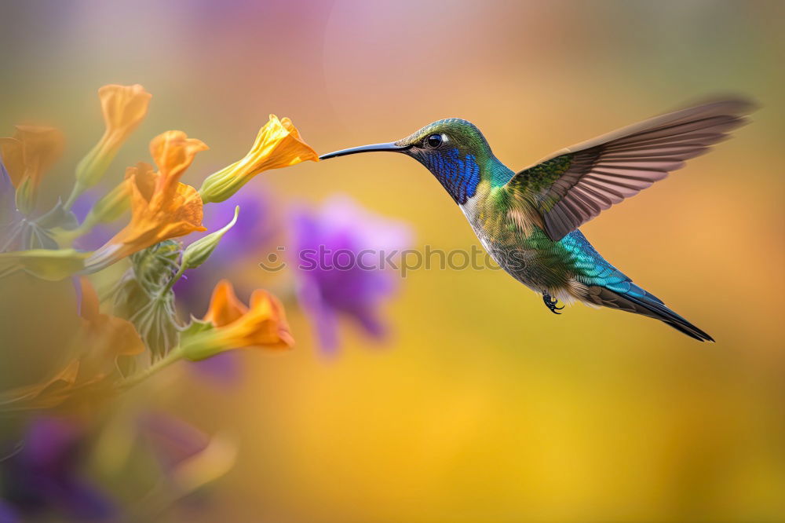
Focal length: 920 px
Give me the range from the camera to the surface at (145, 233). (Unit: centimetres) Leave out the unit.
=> 14.1
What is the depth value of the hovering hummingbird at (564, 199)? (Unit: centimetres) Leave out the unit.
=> 19.0
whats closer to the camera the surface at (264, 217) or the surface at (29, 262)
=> surface at (29, 262)
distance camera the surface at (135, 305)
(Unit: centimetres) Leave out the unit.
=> 15.0
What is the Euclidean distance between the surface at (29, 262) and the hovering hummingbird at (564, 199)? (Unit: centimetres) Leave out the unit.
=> 10.6
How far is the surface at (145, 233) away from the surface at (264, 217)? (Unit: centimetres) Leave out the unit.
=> 6.5
